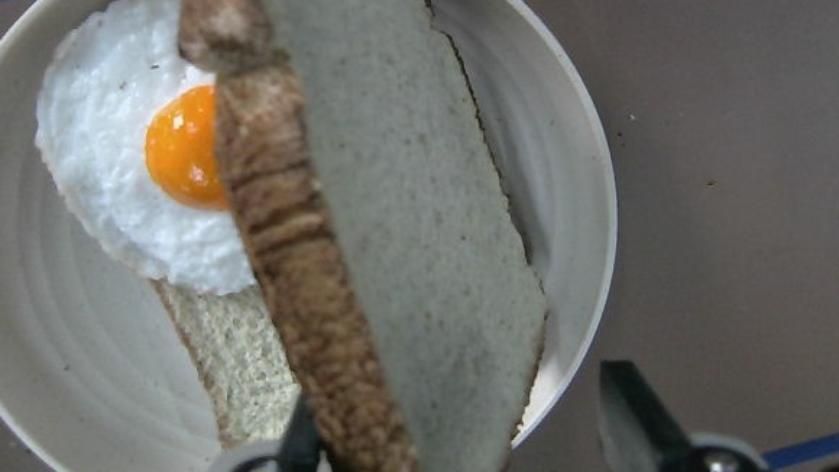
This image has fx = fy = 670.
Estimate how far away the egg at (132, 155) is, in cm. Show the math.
True span ≈ 7.7 cm
Endpoints: (104, 9), (157, 278)
Span in the image = √((157 − 104)² + (278 − 9)²) = 274 px
Depth = focal length × true span ÷ span in the image = 670 × 7.7 ÷ 274 = 18.8 cm
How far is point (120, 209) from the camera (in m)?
0.189
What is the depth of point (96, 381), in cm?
21.4
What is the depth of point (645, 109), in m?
0.236
